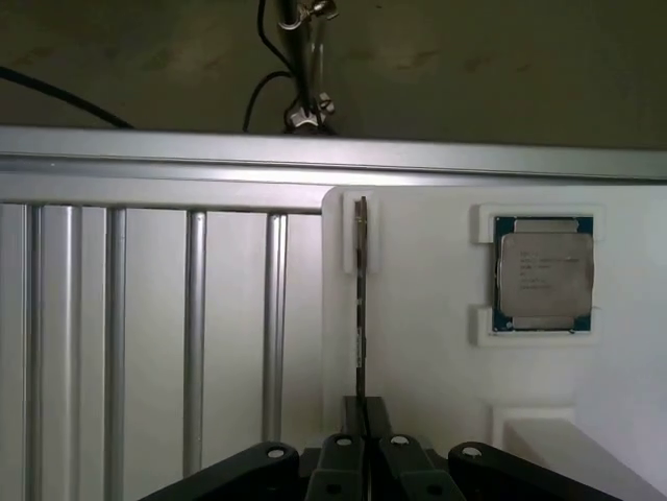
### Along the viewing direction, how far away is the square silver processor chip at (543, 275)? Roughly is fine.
178mm

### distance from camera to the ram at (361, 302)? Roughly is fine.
175mm

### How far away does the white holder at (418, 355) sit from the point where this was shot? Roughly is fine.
192mm

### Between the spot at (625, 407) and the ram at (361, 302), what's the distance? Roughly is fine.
140mm

